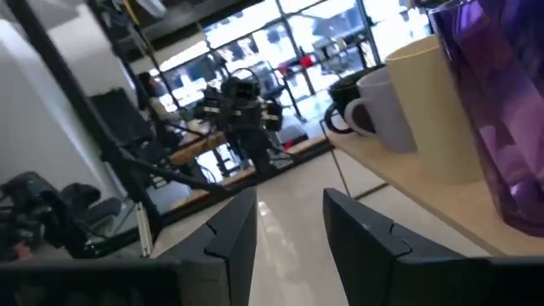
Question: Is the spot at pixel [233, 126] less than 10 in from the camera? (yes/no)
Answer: No.

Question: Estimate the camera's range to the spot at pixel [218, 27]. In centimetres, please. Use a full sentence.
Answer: Looking through the camera, the spot at pixel [218, 27] is about 442.9 cm away.

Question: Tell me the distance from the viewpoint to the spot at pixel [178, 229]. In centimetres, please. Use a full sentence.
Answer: The spot at pixel [178, 229] lies at roughly 77.8 cm from the camera.

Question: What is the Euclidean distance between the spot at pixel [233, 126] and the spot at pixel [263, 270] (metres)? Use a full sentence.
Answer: A straight line from the spot at pixel [233, 126] to the spot at pixel [263, 270] would be 0.323 m long.

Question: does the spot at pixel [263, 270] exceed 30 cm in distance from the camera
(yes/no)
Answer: Yes.

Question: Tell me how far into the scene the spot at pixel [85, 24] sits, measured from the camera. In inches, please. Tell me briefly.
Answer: The spot at pixel [85, 24] sits 146.2 in from the camera.

